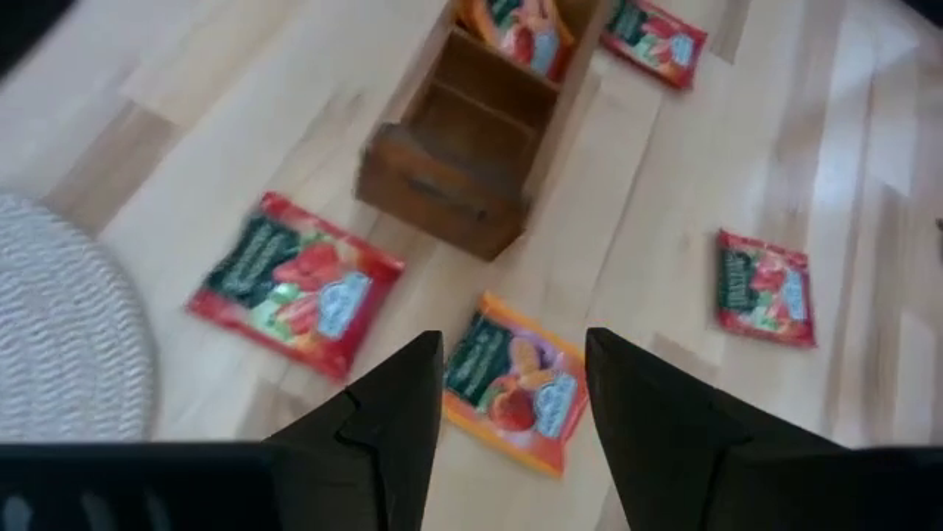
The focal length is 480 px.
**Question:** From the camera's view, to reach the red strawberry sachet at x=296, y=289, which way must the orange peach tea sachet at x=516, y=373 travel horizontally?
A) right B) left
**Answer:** B

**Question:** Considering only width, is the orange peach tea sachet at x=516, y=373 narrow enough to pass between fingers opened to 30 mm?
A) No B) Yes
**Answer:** A

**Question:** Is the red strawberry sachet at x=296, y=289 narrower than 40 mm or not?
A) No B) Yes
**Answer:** A

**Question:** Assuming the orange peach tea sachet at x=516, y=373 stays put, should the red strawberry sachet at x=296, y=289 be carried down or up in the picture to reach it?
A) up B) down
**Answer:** B

